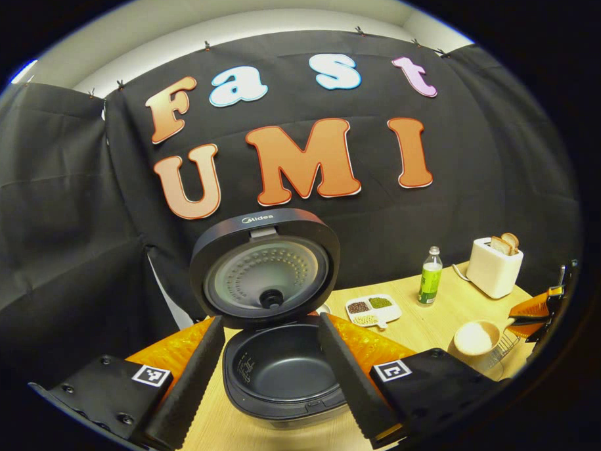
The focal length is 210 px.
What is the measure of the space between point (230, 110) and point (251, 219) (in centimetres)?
65.7

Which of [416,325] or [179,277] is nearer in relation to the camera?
[416,325]

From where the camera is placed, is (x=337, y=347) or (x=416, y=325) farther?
(x=416, y=325)

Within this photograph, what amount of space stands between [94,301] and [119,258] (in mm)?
262

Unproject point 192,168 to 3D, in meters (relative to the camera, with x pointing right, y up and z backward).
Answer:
(-0.418, 0.261, -0.720)

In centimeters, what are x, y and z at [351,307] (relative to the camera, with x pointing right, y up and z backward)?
(17.3, -29.1, -61.2)

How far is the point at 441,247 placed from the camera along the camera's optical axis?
2.286ft

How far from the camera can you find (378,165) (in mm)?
662

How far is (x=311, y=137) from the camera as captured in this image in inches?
25.56

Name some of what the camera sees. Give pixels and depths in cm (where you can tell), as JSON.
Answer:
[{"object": "rice cooker", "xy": [280, 371], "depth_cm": 32.7}, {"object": "rice container", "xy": [477, 338]}]

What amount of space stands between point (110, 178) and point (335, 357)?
1.110 meters

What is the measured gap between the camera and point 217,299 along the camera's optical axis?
30.1cm

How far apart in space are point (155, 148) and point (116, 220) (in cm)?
41.4

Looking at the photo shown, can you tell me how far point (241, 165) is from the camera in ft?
2.289

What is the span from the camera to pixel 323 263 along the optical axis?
1.055 feet

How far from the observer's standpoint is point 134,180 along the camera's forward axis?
740 millimetres

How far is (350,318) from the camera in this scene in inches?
21.69
